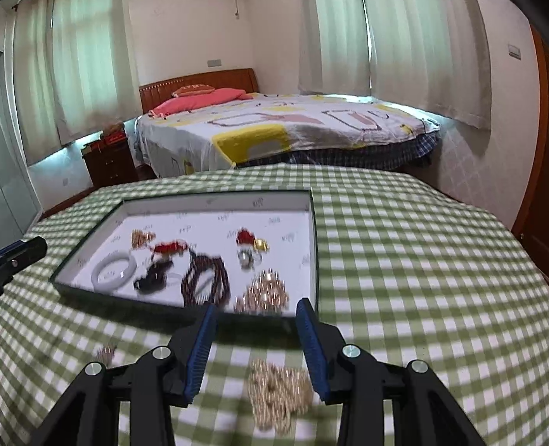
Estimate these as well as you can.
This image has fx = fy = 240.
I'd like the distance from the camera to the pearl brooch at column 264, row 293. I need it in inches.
Estimated at 8.2 in.
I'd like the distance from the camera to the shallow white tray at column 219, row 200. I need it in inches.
Estimated at 14.0 in.
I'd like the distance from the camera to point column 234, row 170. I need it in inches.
Estimated at 21.6 in.
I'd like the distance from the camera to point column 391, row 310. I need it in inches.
Estimated at 7.8 in.
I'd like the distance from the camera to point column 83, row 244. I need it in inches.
Estimated at 10.7 in.
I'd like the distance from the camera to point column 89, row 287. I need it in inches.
Estimated at 9.1 in.
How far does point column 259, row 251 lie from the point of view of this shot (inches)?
Maybe 11.0 in.
